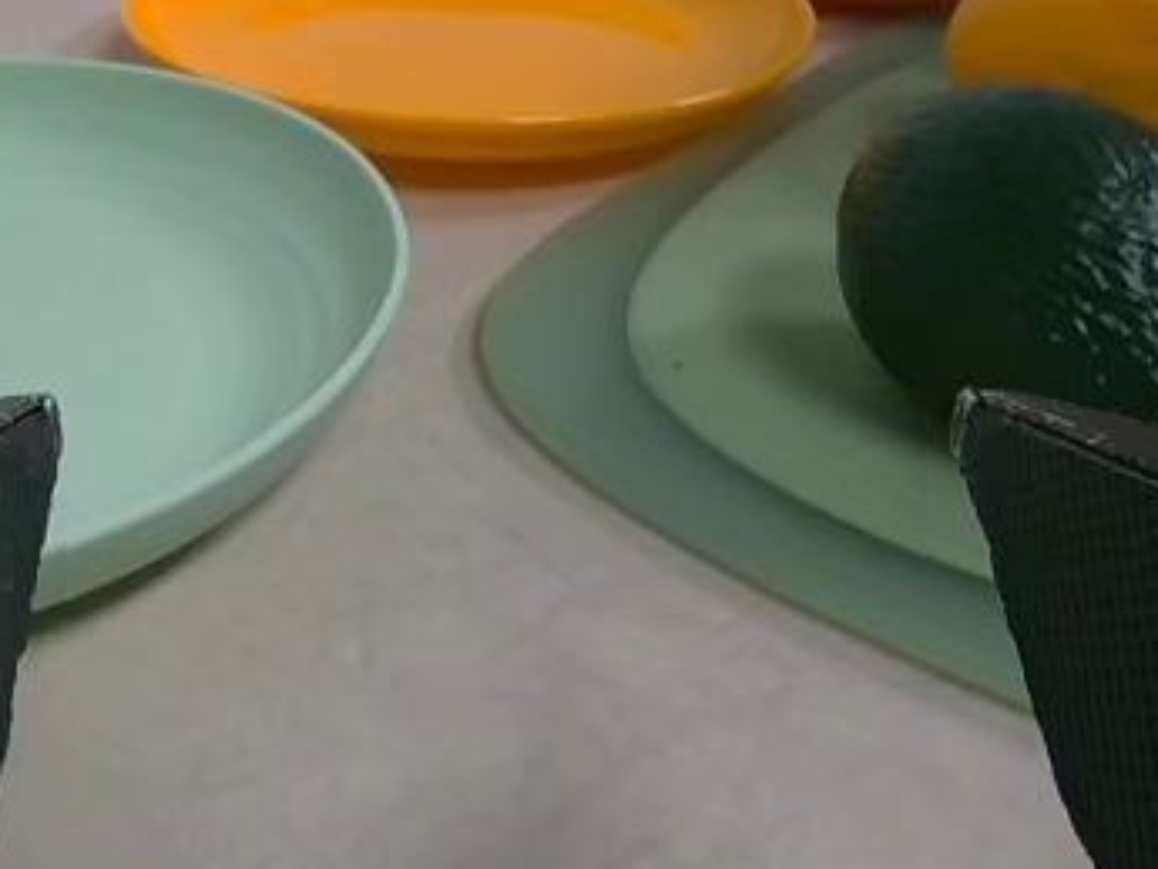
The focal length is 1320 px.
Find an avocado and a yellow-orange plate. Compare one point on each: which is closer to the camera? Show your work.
Avocado: at (1035, 243), depth ≈ 18.0 cm
Yellow-orange plate: at (558, 18), depth ≈ 38.8 cm
Comparison: 18.0 < 38.8
Closer to the camera: avocado
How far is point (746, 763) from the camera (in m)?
0.154
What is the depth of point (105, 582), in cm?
17.3
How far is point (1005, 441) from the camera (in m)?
0.098
